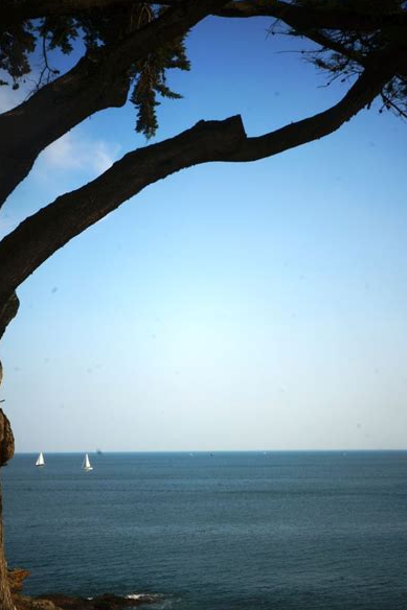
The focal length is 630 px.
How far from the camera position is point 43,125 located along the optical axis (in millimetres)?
8254

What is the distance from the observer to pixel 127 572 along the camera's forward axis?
42510 mm

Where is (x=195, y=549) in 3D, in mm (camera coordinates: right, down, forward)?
(-686, 20103, 51077)

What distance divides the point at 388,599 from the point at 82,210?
114 ft

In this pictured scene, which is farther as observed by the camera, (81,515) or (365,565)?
(81,515)

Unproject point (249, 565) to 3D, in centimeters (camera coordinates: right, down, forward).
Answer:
(323, 1832, 4376)

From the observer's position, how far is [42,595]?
34714 mm

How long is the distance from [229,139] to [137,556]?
154 feet

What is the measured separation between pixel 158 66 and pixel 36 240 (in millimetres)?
4792

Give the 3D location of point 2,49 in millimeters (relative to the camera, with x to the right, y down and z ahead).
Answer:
(-3157, -4014, 10047)

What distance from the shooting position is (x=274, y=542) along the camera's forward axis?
54.1 m

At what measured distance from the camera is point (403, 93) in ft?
30.6

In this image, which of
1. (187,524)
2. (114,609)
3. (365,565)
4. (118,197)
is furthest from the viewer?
(187,524)

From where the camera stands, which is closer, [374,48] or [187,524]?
[374,48]

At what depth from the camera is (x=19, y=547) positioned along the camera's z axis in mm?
51861

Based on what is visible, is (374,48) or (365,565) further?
(365,565)

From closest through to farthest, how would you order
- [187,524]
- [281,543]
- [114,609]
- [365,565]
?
[114,609] < [365,565] < [281,543] < [187,524]

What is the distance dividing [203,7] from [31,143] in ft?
8.86

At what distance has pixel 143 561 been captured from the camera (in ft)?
154

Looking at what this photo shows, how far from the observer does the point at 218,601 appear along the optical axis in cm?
3444

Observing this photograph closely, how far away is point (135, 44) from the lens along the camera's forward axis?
796 centimetres

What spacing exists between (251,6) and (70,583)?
37.9 m

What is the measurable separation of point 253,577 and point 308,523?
95.0 feet
